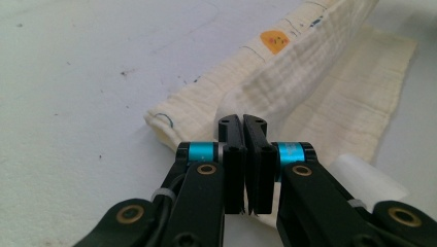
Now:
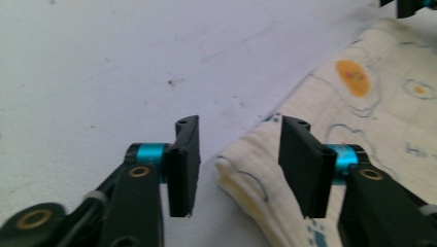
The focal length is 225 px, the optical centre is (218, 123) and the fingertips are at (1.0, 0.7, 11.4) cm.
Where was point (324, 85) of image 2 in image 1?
[248, 51]
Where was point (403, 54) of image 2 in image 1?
[326, 17]
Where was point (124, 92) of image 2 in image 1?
[83, 85]
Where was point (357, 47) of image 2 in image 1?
[283, 19]
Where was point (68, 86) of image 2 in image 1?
[35, 88]
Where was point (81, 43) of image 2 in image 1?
[46, 54]
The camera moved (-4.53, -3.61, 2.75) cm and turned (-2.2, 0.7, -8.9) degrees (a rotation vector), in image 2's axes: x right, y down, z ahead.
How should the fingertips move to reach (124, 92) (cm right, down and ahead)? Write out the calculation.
Match in image 1: (83, 85)
Lens distortion: small
With the camera's turn undone = (83, 85) rotated by (2.2, -0.7, 8.9) degrees = (86, 55)
Disparity in x = 86 - 124 = -38 px
Pixels from centre = 86 - 218 = -132 px
Depth = (focal length · move right - pixels from centre · move ahead) / disparity = (225 · (-4.53) - (-132) · 2.75) / (-38) = (-1019.25 - (-363)) / (-38) = -656.25 / (-38) = 17.3 cm
Right of the camera = (x - centre x) · depth / focal length = (124 - 218) · 17.3 / 225 = -7.2 cm
Down from the camera = (y - centre y) · depth / focal length = (92 - 123) · 17.3 / 225 = -2.4 cm
From the fingertips = (right, down, depth) - fingertips = (-7.2, -2.4, 17.3) - (1.0, 0.7, 11.4) = (-8.2, -3.1, 5.9) cm
Would the fingertips close on that exact spot? no
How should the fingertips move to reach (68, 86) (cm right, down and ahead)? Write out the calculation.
Match in image 1: (35, 88)
Lens distortion: small
With the camera's turn undone = (35, 88) rotated by (2.2, -0.7, 8.9) degrees = (37, 50)
Disparity in y = 50 - 86 = -36 px
Pixels from centre = 50 - 123 = -73 px
Depth = (focal length · move down - pixels from centre · move ahead) / disparity = (225 · (-3.61) - (-73) · 2.75) / (-36) = (-812.25 - (-200.75)) / (-36) = -611.5 / (-36) = 17.0 cm
Right of the camera ≈ -11.5 cm
Down from the camera ≈ -2.8 cm
From the fingertips = (right, down, depth) - fingertips = (-11.5, -2.8, 17.0) - (1.0, 0.7, 11.4) = (-12.5, -3.5, 5.6) cm
Would the fingertips close on that exact spot? no
